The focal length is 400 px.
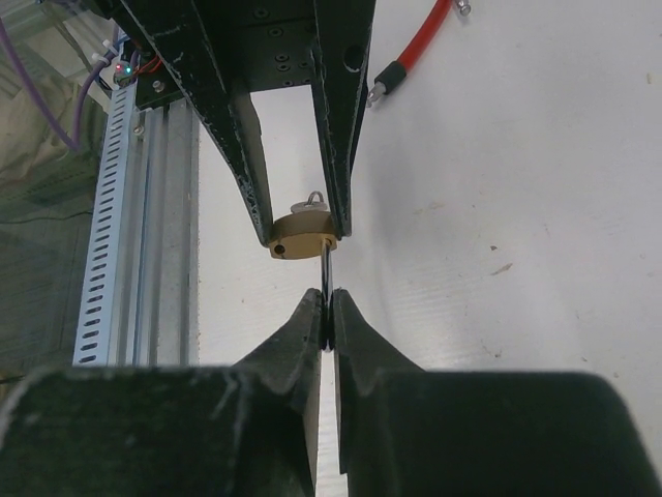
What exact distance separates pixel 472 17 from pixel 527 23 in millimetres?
48

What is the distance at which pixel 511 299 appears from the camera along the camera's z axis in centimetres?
26.0

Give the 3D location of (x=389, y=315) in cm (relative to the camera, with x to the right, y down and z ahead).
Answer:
(3.9, 4.4, 27.9)

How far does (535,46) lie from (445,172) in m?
0.14

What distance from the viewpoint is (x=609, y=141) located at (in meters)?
0.28

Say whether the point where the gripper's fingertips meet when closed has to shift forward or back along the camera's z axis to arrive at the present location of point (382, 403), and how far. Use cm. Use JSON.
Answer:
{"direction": "back", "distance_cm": 10.7}

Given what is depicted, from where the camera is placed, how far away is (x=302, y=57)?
0.574 ft

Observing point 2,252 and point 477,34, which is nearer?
point 477,34

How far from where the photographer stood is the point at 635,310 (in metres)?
0.24

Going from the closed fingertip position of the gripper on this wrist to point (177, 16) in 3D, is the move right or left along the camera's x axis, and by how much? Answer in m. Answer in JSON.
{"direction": "left", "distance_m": 0.046}

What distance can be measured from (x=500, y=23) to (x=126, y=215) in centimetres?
39.2

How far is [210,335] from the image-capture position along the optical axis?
316mm

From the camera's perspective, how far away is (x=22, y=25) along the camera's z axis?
0.72m

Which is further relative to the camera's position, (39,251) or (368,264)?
(39,251)

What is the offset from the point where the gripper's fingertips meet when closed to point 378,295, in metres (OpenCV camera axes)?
(0.034, 0.014, 0.138)

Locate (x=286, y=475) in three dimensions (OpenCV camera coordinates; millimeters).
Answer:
(-7, 34, 61)

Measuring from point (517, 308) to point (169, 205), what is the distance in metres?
0.32

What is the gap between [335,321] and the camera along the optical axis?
117 mm

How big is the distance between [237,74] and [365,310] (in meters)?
0.18

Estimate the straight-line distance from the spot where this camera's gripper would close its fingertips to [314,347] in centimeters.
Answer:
4.9

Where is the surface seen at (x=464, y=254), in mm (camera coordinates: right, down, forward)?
(92, 2, 280)

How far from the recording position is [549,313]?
0.25m

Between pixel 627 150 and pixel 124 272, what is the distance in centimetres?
41.7

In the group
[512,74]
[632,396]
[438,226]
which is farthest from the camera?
[512,74]

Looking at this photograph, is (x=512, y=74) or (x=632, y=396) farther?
(x=512, y=74)

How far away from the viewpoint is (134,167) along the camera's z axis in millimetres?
425

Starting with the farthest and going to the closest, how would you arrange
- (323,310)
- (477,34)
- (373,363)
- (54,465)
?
1. (477,34)
2. (323,310)
3. (373,363)
4. (54,465)
